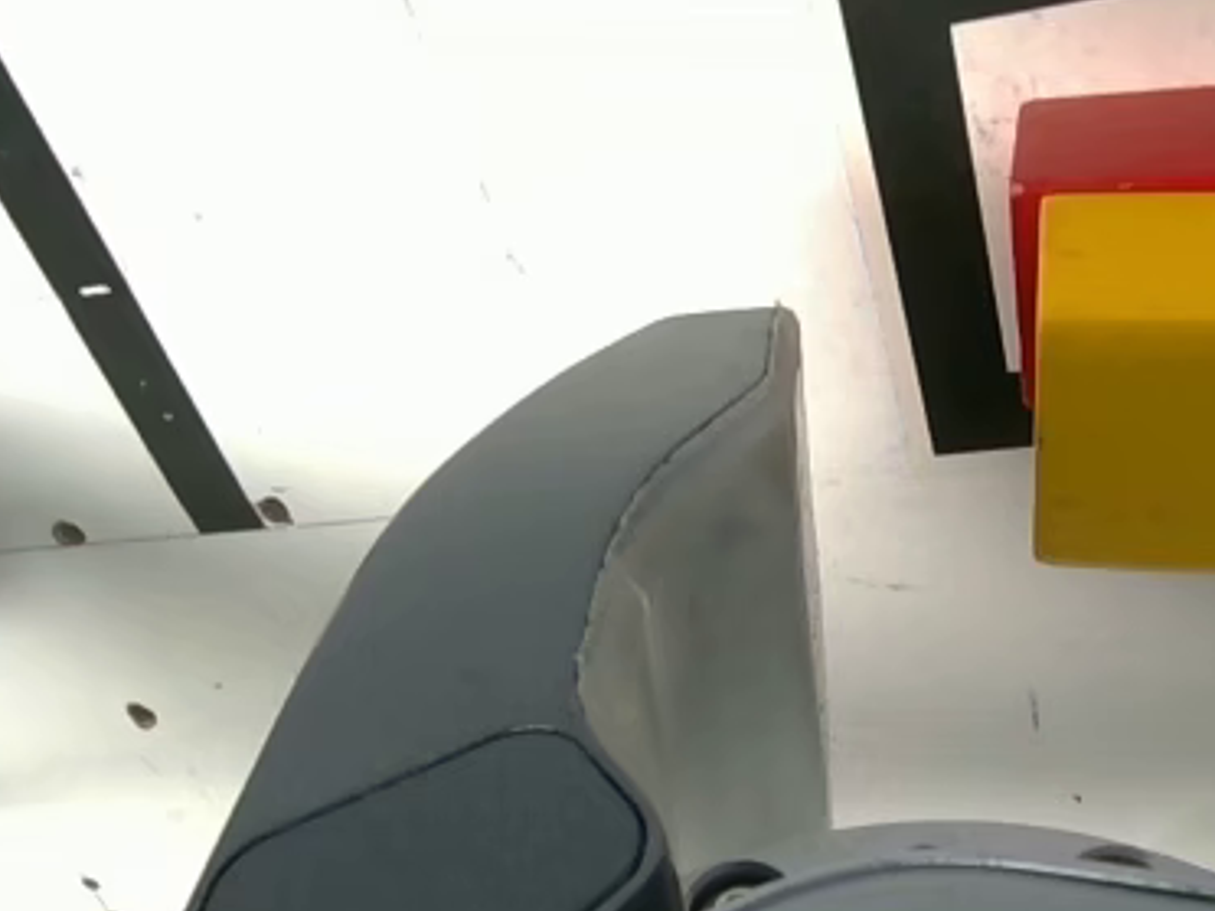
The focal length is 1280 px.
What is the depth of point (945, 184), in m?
0.24
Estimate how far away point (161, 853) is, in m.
0.41
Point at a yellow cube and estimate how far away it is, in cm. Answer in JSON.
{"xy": [1203, 315], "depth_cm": 15.7}
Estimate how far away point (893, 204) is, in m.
0.24
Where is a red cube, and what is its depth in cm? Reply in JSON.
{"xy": [1161, 142], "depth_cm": 20.1}
